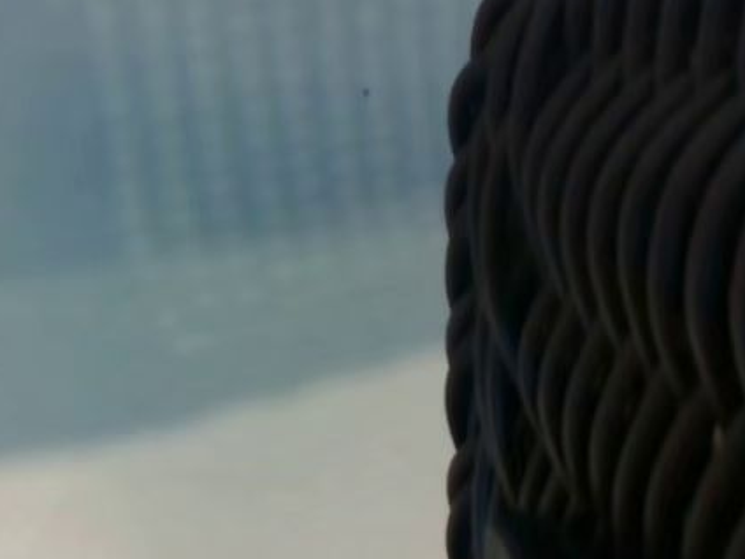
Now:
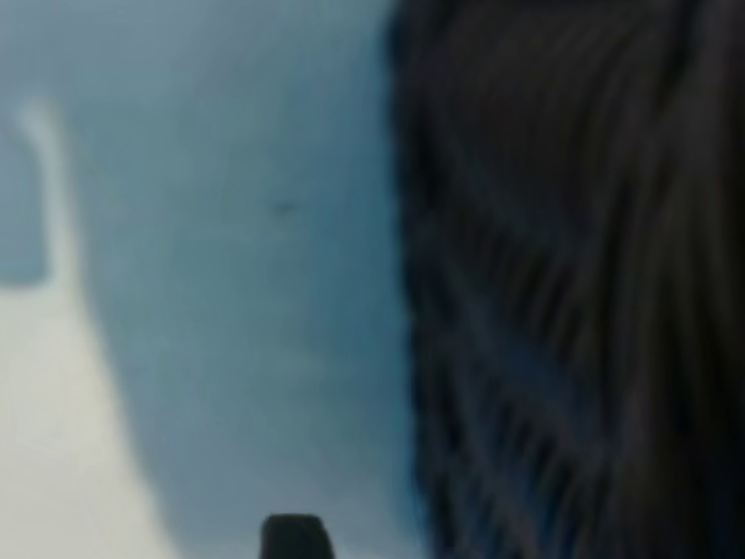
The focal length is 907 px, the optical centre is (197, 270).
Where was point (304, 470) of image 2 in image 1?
[352, 290]
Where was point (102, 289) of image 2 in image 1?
[246, 114]
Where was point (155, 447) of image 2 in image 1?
[261, 243]
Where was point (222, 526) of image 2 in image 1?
[295, 321]
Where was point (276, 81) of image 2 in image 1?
out of view
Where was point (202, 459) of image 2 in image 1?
[289, 262]
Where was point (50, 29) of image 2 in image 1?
out of view
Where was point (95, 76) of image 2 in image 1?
out of view
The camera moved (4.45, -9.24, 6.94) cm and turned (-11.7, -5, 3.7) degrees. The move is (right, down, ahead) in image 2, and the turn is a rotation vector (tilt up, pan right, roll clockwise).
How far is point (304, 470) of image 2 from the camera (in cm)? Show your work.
Match in image 1: (352, 290)
Lens distortion: small
Without the rotation = (352, 290) rotated by (11.7, 5, -3.7) degrees = (434, 88)
Parallax in y = 88 - 470 = -382 px
Pixels from centre = 88 - 270 = -182 px
Depth = (focal length * move down - pixels from centre * move ahead) / parallax = (907 * (-9.24) - (-182) * 6.94) / (-382) = (-8380.68 - (-1263.08)) / (-382) = -7117.6 / (-382) = 18.6 cm
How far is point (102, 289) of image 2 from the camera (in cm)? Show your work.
Match in image 1: (246, 114)
Lens distortion: small
Without the rotation = (246, 114) rotated by (11.7, 5, -3.7) degrees = (314, -95)
Parallax in y = -95 - 289 = -384 px
Pixels from centre = -95 - 270 = -365 px
Depth = (focal length * move down - pixels from centre * move ahead) / parallax = (907 * (-9.24) - (-365) * 6.94) / (-384) = (-8380.68 - (-2533.1)) / (-384) = -5847.58 / (-384) = 15.2 cm
